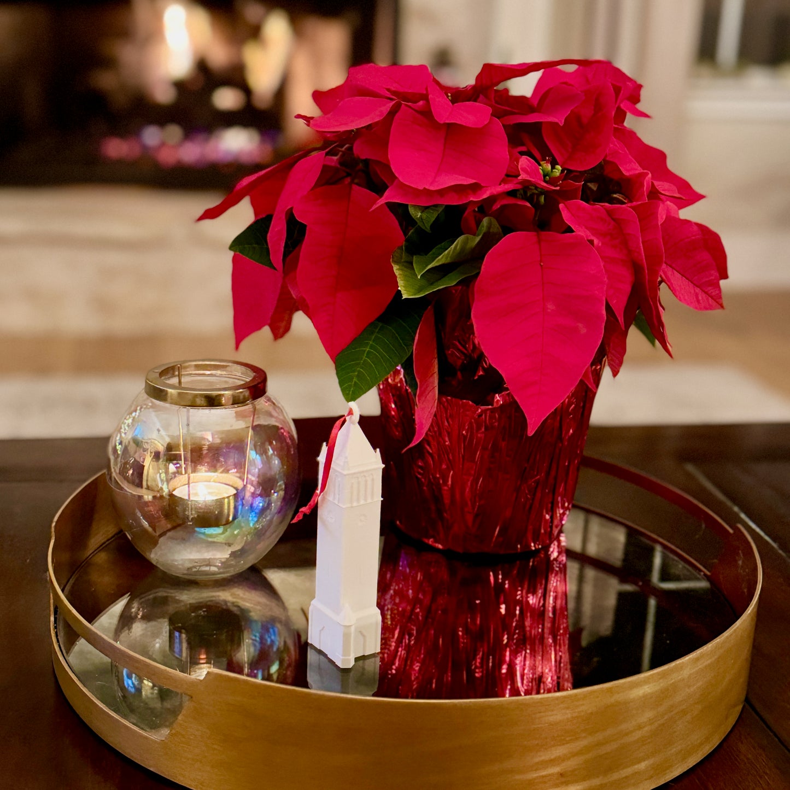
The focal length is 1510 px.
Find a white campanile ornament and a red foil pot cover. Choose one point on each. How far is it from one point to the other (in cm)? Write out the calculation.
White campanile ornament: pixel (347, 550), depth: about 79.9 cm
Red foil pot cover: pixel (483, 470), depth: about 90.2 cm
Gap across the image: about 8.6 cm
Depth gap = 90.2 - 79.9 = 10.3 cm
Distance = sqrt(gap across the image^2 + depth gap^2) = sqrt(8.6^2 + 10.3^2) = 13.4 cm
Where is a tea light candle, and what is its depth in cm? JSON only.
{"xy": [206, 498], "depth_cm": 85.9}
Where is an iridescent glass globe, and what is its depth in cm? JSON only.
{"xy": [204, 468], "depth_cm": 85.9}
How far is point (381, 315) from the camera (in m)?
0.829
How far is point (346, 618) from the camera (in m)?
0.803
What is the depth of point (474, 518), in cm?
92.1
